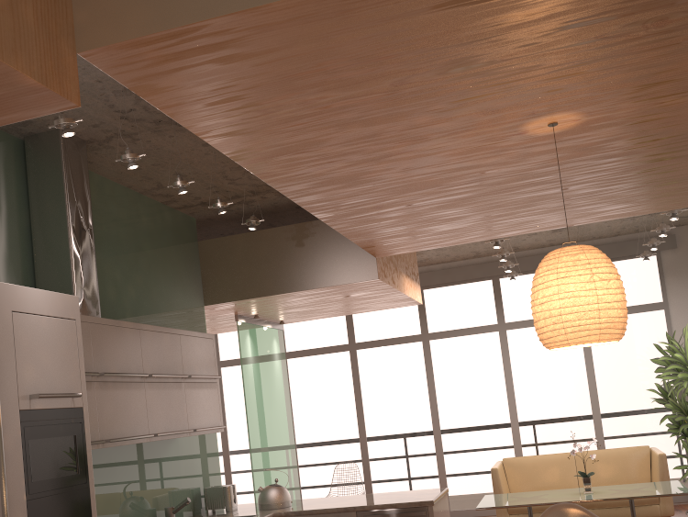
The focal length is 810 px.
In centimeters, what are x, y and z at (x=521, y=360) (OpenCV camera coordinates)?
(231, 133, 1052)

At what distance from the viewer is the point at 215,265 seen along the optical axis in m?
7.03

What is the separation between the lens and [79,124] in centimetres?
475

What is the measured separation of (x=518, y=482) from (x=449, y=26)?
7.35m

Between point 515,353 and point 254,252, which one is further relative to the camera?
point 515,353

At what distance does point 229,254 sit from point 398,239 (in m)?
1.71

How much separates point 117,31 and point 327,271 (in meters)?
4.30

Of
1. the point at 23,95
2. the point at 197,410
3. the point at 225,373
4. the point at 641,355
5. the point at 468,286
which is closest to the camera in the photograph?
the point at 23,95

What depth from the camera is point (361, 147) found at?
3.84m

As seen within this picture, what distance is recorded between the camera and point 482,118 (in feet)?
11.9

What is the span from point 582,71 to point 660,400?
23.1 feet

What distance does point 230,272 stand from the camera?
698cm

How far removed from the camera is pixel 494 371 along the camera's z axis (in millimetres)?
10590

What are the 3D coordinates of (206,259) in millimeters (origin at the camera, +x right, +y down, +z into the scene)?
(-1195, 11, 7059)

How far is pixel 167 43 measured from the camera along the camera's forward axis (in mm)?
2609

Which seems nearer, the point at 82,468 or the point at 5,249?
the point at 82,468

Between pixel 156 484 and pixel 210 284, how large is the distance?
1.95m

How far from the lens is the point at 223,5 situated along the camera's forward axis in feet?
8.15

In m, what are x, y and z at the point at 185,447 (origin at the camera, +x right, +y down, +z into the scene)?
(-1.24, 1.48, 6.20)

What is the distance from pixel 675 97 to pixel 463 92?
105cm

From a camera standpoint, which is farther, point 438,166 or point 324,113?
point 438,166

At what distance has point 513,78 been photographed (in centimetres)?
324

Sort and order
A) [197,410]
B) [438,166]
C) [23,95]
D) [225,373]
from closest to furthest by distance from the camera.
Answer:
[23,95], [438,166], [197,410], [225,373]
